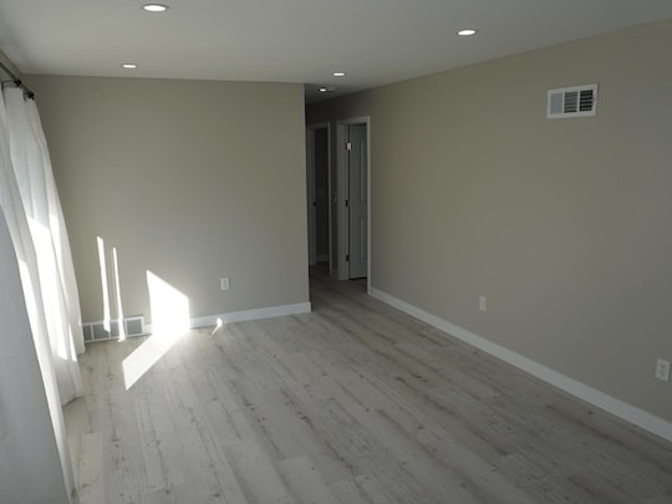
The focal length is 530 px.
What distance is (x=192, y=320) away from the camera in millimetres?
5220

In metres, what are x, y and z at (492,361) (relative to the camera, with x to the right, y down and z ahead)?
(1.26, 0.89, 4.35)

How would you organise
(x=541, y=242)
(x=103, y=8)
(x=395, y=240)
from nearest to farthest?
(x=103, y=8), (x=541, y=242), (x=395, y=240)

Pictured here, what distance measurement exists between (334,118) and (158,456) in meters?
4.99

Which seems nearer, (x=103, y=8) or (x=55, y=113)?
(x=103, y=8)

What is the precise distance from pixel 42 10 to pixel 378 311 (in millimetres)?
4152

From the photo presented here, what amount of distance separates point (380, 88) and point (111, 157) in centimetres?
288

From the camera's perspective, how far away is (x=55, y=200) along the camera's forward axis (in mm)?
4077

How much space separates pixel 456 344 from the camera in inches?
187

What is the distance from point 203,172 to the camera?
5.07 m

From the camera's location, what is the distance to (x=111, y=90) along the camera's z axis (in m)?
4.63

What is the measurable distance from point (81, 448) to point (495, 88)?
12.6ft

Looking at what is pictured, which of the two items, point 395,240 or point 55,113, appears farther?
point 395,240

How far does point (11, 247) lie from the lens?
2045 millimetres

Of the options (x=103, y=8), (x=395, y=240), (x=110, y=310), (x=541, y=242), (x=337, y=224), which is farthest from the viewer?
(x=337, y=224)

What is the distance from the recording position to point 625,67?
10.6 ft

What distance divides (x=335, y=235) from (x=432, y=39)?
3982mm

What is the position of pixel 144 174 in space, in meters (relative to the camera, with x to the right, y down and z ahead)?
(-1.77, -0.71, 4.85)

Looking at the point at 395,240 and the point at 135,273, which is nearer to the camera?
the point at 135,273

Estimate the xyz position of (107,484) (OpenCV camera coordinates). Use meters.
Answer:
(-1.19, 1.21, 2.73)

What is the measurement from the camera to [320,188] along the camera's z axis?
812 cm

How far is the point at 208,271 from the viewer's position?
5.23 m

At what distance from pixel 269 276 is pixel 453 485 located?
10.6 ft
